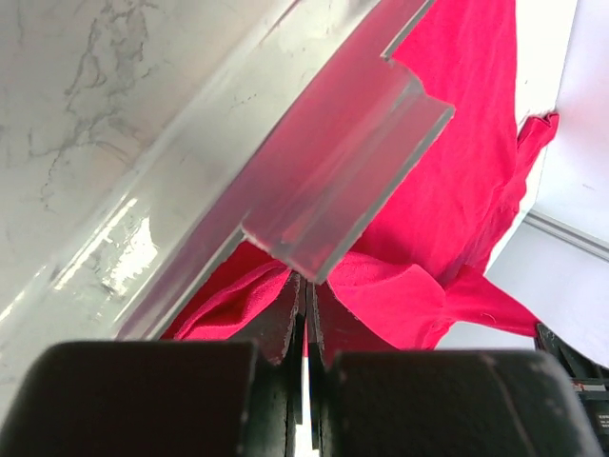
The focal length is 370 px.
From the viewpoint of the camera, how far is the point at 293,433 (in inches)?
2.59

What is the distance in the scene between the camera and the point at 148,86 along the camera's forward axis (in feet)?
0.41

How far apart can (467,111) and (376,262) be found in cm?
15.0

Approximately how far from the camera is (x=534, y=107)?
1.490 ft

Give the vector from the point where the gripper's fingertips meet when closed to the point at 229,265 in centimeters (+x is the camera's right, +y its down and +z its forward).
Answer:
(-4.1, 0.0, 4.7)

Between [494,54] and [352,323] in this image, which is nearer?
[352,323]

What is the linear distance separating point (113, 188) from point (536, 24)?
376 millimetres

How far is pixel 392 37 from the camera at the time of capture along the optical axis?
192 mm

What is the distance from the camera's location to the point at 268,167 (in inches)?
6.88

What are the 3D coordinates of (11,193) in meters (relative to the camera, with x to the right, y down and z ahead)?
(-0.090, -0.011, 0.111)

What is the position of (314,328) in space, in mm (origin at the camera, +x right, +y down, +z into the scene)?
(1, 24, 89)

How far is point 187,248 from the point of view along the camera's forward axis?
0.17 metres

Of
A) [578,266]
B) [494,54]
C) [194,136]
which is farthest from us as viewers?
[578,266]

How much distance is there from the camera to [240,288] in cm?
19.8

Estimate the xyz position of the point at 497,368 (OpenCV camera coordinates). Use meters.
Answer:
(0.016, 0.012, 0.032)

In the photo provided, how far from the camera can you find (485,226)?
551 mm

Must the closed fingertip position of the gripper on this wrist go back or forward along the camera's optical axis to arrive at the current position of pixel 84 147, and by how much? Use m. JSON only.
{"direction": "back", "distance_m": 0.031}

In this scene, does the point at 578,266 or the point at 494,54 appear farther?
the point at 578,266

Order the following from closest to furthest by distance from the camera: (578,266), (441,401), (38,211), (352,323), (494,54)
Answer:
(441,401), (352,323), (38,211), (494,54), (578,266)

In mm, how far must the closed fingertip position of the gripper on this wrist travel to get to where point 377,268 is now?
176

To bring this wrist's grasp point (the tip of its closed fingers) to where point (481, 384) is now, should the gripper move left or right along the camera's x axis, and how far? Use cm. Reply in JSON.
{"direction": "right", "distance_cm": 1.6}

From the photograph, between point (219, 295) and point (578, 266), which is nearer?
point (219, 295)

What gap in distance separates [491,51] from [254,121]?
23.2 centimetres

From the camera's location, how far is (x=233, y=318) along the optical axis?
0.673ft

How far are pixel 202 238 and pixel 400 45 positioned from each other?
0.15m

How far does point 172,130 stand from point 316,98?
2.76 inches

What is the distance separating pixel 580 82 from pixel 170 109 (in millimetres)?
533
